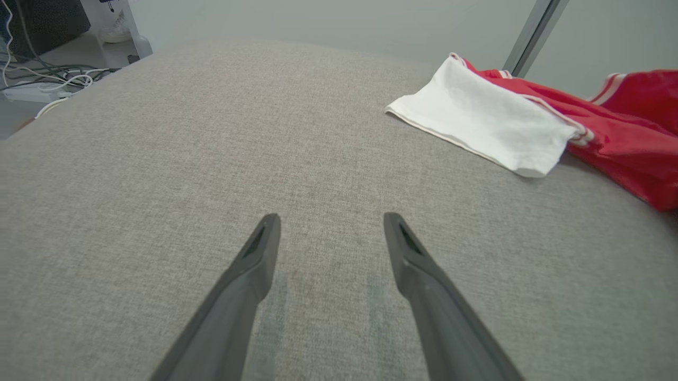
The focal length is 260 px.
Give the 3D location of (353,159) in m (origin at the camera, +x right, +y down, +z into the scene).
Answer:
(0.011, -0.030, 0.184)

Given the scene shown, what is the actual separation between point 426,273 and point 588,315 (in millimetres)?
127

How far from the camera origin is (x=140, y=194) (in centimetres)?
15.4

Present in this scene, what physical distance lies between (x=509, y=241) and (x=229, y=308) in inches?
6.10

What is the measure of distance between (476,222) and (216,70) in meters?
0.29

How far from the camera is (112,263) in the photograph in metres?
0.13

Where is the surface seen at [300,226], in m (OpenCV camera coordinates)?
(-0.021, 0.014, 0.147)

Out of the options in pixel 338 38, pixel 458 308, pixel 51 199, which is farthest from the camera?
pixel 338 38

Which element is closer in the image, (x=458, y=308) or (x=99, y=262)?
(x=458, y=308)

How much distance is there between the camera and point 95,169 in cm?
16.5

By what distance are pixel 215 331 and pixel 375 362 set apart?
0.265ft

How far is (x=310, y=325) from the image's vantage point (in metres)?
0.12

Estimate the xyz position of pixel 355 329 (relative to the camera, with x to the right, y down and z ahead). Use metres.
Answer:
(0.008, 0.059, 0.119)

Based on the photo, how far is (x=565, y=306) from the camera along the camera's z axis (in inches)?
5.11

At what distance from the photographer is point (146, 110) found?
21.2cm

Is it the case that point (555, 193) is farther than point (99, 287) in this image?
Yes

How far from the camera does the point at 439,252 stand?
0.14 metres

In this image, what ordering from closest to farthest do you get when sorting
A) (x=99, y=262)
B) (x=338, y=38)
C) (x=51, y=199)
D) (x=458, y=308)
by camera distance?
(x=458, y=308) → (x=99, y=262) → (x=51, y=199) → (x=338, y=38)

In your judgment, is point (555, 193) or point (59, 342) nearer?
point (59, 342)

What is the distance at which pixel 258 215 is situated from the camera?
150mm

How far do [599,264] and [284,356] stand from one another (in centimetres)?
18.5

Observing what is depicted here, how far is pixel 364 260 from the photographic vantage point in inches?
5.43

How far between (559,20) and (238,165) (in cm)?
76.7
